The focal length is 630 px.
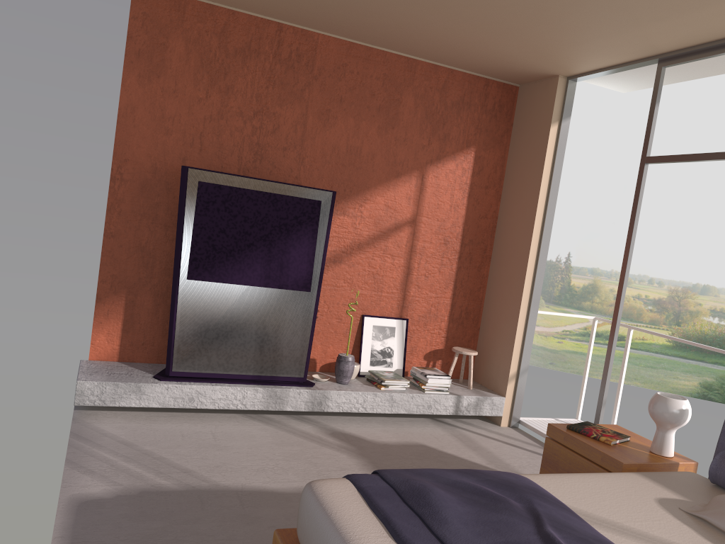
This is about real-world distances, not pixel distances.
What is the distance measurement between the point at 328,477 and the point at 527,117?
3.73 m

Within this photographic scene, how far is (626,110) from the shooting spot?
20911mm

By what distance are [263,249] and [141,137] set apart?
1.27 meters

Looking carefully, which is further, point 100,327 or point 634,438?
point 100,327

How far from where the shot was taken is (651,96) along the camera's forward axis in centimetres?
2067

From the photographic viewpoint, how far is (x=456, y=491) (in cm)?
256

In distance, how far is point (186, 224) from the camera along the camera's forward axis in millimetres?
4618

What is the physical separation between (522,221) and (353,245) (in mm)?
1560

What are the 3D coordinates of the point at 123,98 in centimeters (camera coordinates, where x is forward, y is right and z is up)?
(474, -180, 131)

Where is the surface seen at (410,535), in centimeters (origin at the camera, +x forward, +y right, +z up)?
(214, 17, -90)

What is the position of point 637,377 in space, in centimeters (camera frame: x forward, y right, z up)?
(2101, 920, -352)

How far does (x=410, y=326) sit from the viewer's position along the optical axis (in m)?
5.88

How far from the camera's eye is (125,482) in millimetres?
3515

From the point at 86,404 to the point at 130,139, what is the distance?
1983mm

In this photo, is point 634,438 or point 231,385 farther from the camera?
point 231,385

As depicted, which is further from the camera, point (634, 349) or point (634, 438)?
point (634, 349)

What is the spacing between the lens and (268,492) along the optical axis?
3.65 m

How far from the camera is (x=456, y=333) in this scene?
19.9 ft

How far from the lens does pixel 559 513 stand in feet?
8.15

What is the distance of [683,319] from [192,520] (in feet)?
68.1

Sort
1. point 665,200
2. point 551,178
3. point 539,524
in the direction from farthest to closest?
point 665,200
point 551,178
point 539,524

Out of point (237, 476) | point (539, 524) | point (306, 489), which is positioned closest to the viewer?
point (539, 524)

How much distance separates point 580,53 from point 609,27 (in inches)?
24.5
